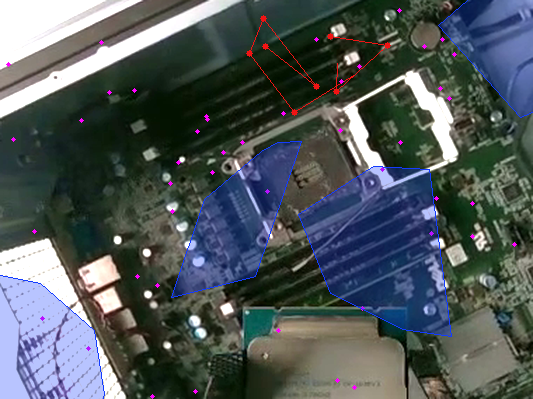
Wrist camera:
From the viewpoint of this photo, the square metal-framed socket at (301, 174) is 15 in away.
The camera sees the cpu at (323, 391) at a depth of 6 in.
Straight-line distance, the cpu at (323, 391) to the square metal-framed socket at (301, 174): 9 in.
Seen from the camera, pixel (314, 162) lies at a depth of 15 in.
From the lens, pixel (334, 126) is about 15 in away.
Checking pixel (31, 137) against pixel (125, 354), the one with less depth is pixel (31, 137).
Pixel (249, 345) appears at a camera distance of 6 in.
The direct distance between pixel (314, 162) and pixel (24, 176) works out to 7 in.
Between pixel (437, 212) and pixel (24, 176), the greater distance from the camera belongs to pixel (437, 212).
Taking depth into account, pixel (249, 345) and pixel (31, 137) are 9 in apart.
